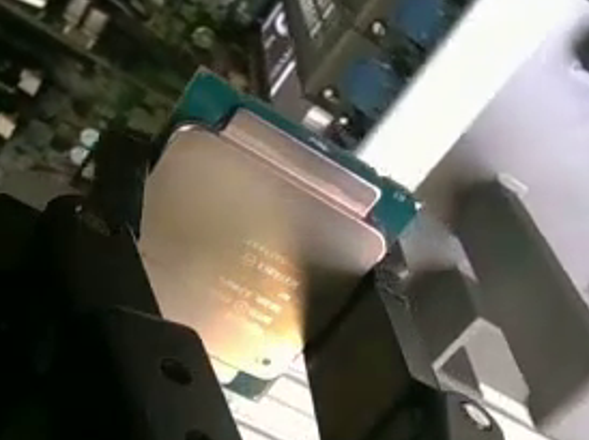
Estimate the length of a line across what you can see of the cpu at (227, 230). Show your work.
Physical size: about 4.0 cm
Edges: (146, 177), (341, 304)
Size in pixels = sqrt((341 - 146)^2 + (304 - 177)^2) = 233 px
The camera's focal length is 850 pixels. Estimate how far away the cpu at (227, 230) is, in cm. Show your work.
Depth = focal length * physical size / size in pixels = 850 * 4.0 / 233 = 14.6 cm
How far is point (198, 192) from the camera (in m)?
0.14
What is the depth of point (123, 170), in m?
0.13
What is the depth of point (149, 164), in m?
0.14
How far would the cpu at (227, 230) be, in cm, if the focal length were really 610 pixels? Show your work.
Depth = focal length * physical size / size in pixels = 610 * 4.0 / 233 = 10.5 cm
